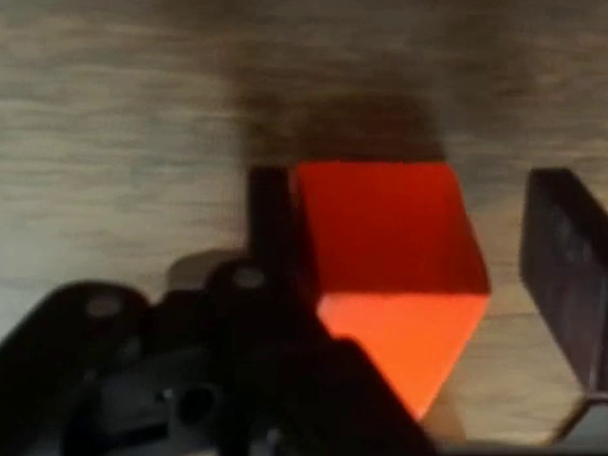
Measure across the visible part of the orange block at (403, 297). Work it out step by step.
True size ≈ 4.6 cm
Edge pixels: (378, 163), (424, 411)
Apparent size = √((424 − 378)² + (411 − 163)²) = 252 px
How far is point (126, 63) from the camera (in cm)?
14.9
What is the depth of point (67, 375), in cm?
10.5
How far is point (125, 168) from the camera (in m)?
0.166
